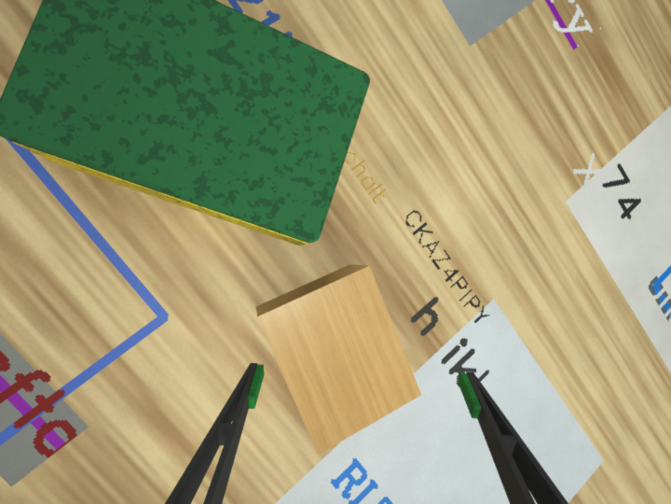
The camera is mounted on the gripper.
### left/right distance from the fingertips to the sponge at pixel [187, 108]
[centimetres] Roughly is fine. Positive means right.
-5

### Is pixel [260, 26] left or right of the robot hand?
left

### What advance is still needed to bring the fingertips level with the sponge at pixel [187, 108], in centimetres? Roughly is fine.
2

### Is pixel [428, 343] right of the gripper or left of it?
right

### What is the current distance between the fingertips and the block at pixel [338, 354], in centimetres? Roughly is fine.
1

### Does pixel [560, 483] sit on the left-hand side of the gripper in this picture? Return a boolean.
false

